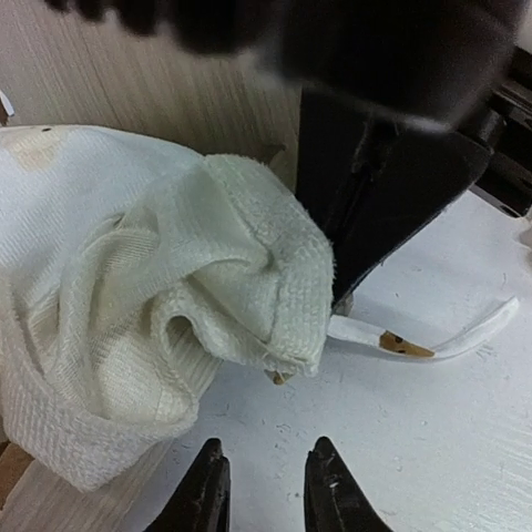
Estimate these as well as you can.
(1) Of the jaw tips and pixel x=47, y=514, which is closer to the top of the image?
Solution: The jaw tips
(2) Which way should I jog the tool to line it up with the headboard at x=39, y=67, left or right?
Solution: Left
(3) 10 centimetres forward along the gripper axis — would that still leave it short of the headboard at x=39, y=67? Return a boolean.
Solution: True
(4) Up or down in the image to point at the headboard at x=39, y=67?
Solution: Up
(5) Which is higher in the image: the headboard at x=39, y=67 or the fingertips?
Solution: The headboard at x=39, y=67
